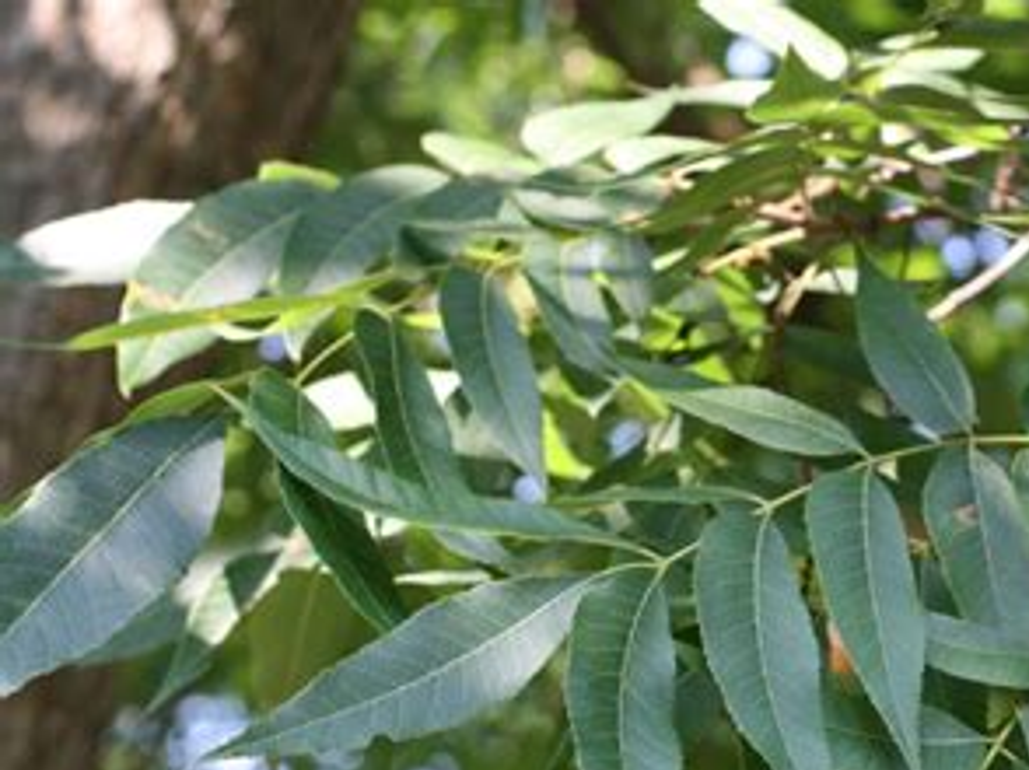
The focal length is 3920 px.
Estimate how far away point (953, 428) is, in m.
1.079
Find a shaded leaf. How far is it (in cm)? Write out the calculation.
Pixel: (425, 670)
Edges: (215, 754), (582, 589)
Apparent size = √((582 - 215)² + (754 - 589)²) = 402 px
Actual size ≈ 9.9 cm
Distance from the camera = focal length × actual size / apparent size = 3920 × 9.9 / 402 = 96.5 cm
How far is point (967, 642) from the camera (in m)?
0.994
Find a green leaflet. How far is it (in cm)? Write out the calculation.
Pixel: (383, 484)
Edges: (243, 411), (624, 547)
Apparent size = √((624 - 243)² + (547 - 411)²) = 405 px
Actual size ≈ 10.0 cm
Distance from the camera = focal length × actual size / apparent size = 3920 × 10.0 / 405 = 96.8 cm
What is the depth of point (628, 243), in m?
1.157
